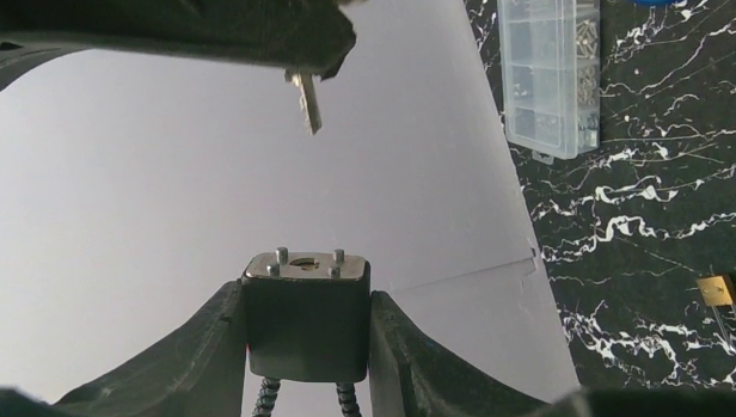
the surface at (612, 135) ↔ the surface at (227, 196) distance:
50.6 centimeters
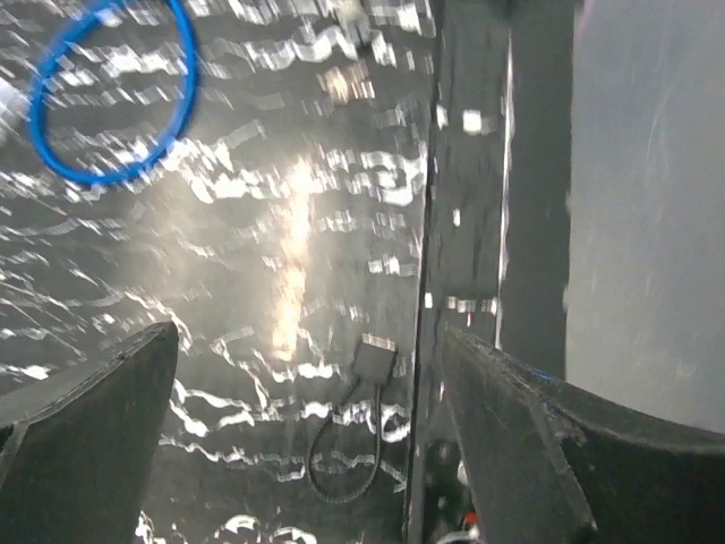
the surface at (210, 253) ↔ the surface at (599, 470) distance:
41.5 centimeters
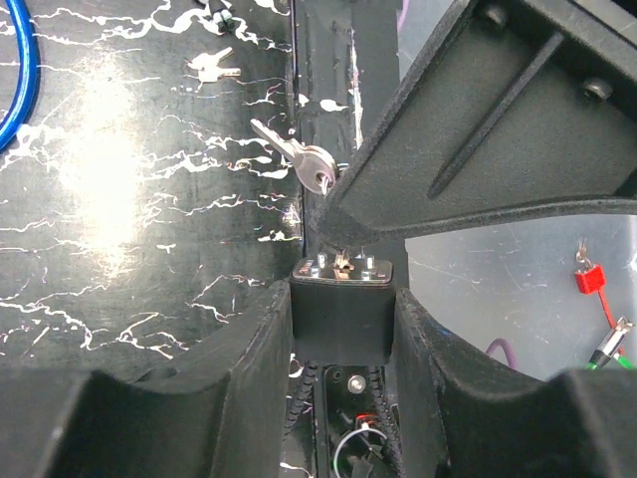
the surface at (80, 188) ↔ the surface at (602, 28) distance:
41.5 centimeters
